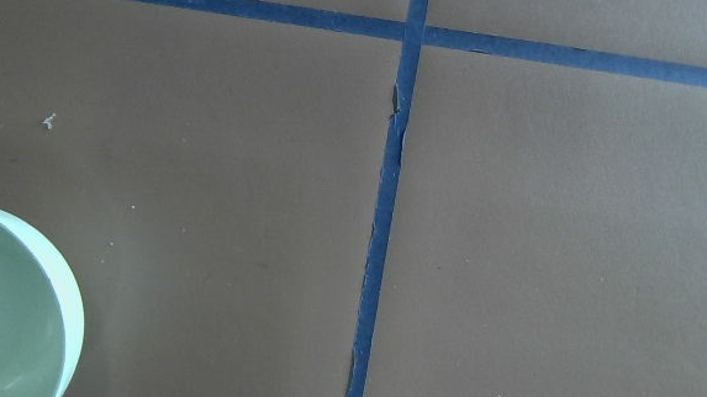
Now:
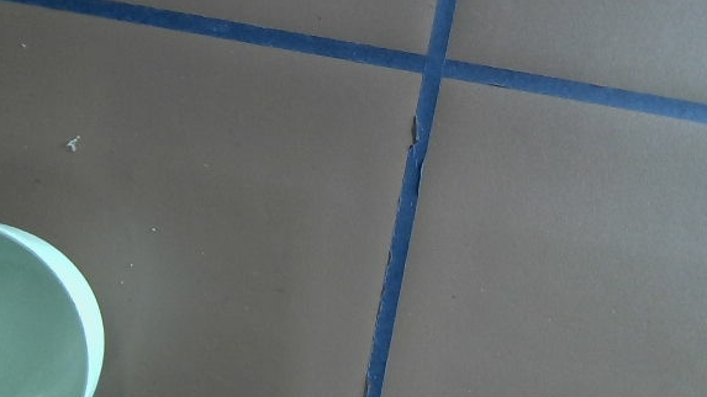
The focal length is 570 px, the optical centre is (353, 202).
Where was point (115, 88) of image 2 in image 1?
[90, 63]
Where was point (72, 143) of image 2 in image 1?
[47, 121]
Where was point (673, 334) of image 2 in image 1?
[663, 302]
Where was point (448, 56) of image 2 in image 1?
[428, 22]
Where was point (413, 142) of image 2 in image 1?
[395, 111]
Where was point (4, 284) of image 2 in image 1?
out of view
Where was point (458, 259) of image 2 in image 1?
[443, 230]
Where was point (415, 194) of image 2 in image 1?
[397, 164]
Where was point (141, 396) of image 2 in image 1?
[125, 376]
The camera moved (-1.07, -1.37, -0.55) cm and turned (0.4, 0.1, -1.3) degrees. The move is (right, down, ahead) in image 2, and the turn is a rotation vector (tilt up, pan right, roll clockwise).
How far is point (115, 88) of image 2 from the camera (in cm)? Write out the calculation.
Same point in image 1: (90, 63)
Lens distortion: small
With the camera's turn undone = (90, 63) rotated by (-0.4, -0.1, 1.3) degrees = (92, 61)
Parallax in y = 61 - 88 = -27 px
Pixels from centre = 61 - 202 = -141 px
Depth = (focal length × move down - pixels from centre × move ahead) / parallax = (570 × (-1.37) - (-141) × (-0.55)) / (-27) = (-780.9 - 77.55) / (-27) = -858.45 / (-27) = 31.8 cm
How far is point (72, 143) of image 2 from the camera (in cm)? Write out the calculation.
Same point in image 1: (47, 121)
Lens distortion: small
With the camera's turn undone = (47, 121) rotated by (-0.4, -0.1, 1.3) degrees = (48, 118)
Parallax in y = 118 - 143 = -25 px
Pixels from centre = 118 - 202 = -84 px
Depth = (focal length × move down - pixels from centre × move ahead) / parallax = (570 × (-1.37) - (-84) × (-0.55)) / (-25) = (-780.9 - 46.2) / (-25) = -827.1 / (-25) = 33.1 cm
